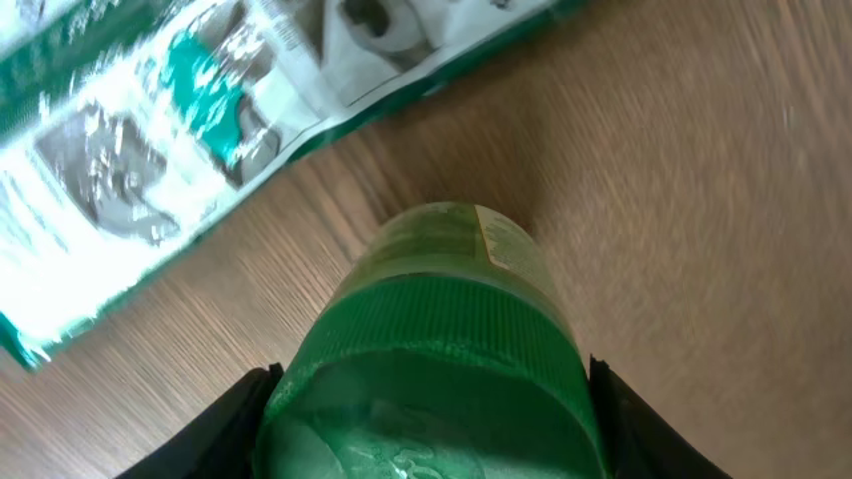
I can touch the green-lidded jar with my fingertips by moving 0.2 centimeters to the right, 1.8 centimeters up and 1.7 centimeters back.
